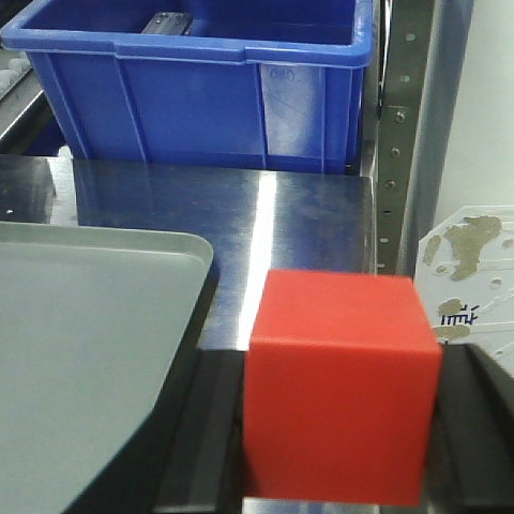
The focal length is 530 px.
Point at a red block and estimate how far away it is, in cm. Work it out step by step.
Location: (345, 356)
Edges: (246, 382), (435, 393)
Apparent size = √((435 − 246)² + (393 − 382)²) = 189 px
True size ≈ 3.2 cm
Depth = focal length × true size ÷ apparent size = 530 × 3.2 ÷ 189 = 9.0 cm
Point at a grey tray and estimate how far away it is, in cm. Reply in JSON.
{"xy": [92, 304], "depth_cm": 40.6}
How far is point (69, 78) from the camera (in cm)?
53.3
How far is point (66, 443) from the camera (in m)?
0.32
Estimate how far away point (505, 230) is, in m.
0.85
